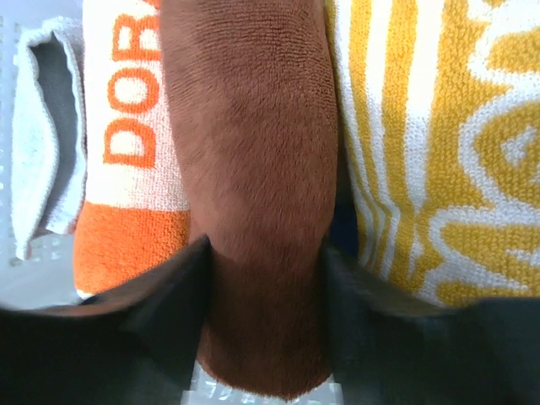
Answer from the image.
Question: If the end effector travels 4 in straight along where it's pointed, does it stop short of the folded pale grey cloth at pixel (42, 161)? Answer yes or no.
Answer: No.

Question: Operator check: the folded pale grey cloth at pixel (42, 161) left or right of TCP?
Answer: left

